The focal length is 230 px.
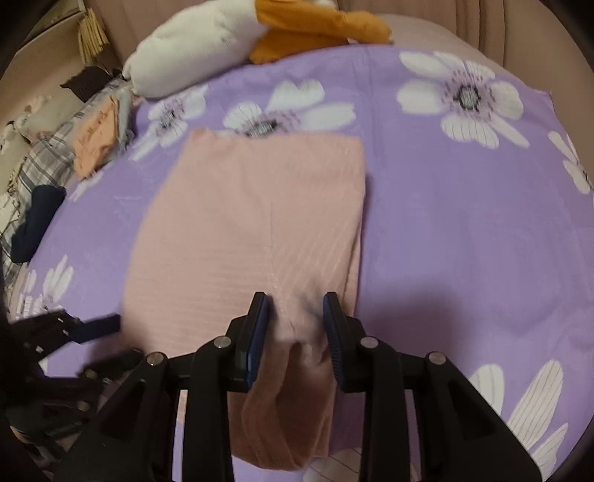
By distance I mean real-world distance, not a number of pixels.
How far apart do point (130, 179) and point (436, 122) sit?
1.636 feet

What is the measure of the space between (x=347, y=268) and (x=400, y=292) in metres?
0.042

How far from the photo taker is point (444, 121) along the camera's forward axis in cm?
22.4

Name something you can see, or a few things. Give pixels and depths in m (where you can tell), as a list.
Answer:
- pink garment [253,223]: 0.153 m
- plush toy [193,56]

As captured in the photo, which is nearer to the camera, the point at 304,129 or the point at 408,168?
the point at 408,168

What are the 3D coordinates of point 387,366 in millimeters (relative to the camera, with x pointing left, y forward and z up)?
(-30, 63, -41)

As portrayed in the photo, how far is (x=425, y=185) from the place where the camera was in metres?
0.175

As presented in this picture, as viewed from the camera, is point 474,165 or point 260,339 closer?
point 260,339

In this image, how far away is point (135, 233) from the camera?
0.760 ft

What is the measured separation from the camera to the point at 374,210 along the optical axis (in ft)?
0.565

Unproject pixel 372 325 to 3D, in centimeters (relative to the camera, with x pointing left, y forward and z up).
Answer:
(-4.5, 12.7, -5.0)

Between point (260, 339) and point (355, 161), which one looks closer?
point (260, 339)

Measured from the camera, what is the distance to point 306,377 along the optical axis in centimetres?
10.7

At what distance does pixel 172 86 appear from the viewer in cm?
37.4

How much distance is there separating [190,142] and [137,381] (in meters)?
0.224

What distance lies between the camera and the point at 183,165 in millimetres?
193

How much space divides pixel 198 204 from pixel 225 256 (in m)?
0.059

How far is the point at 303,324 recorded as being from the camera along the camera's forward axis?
0.110 metres
